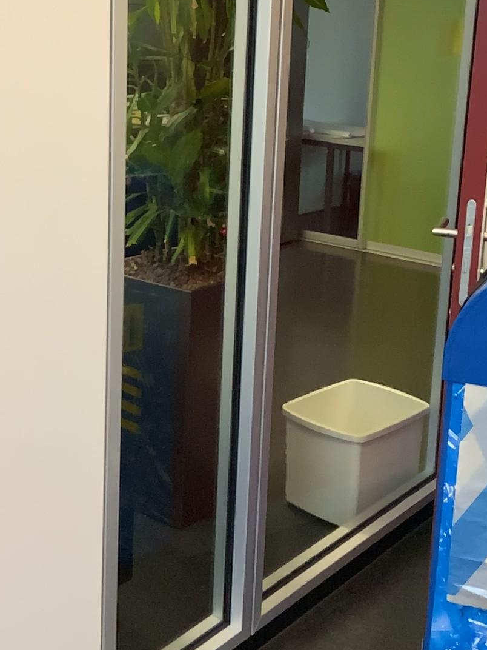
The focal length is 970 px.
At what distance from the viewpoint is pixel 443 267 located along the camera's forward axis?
9.29 ft

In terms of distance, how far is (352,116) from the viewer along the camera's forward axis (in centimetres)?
278

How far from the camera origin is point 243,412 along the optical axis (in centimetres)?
219

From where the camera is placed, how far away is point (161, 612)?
2.47m

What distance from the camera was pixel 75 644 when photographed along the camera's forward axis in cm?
185

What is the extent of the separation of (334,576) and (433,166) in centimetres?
118

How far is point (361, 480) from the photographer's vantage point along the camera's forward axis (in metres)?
2.97

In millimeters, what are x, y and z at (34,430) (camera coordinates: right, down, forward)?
(-350, 175, 1651)

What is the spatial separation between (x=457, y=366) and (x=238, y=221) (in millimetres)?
594

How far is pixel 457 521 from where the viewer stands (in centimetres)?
180

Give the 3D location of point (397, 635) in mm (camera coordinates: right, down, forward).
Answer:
(382, 761, 2473)

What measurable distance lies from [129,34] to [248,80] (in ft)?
3.17

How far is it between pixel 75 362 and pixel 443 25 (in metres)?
1.59

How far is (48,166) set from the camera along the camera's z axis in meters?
1.54

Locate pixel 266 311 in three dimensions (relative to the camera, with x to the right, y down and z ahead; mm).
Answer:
(49, -28, 2105)

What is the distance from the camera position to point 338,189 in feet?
8.84
